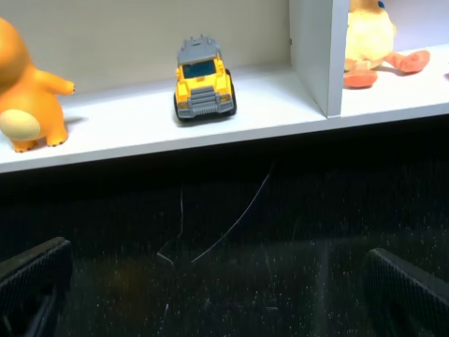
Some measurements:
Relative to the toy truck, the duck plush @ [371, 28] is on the right in the image.
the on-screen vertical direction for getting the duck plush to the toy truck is down
